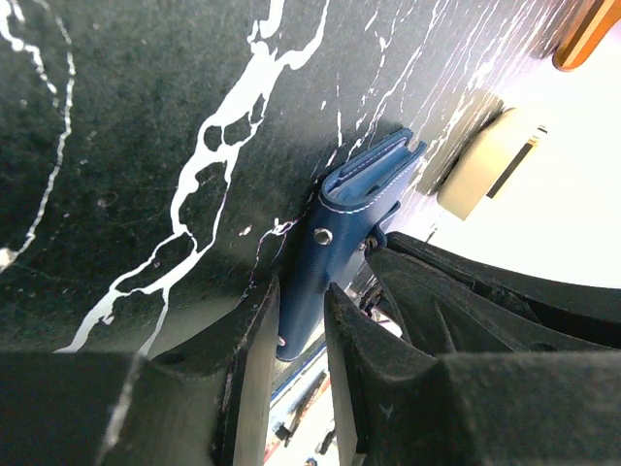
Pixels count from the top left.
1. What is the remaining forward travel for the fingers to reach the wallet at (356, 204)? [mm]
7 millimeters
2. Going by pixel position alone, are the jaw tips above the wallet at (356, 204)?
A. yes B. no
B.
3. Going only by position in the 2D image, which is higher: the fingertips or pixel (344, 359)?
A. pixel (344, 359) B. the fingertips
B.
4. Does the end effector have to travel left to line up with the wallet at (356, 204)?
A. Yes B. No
B.
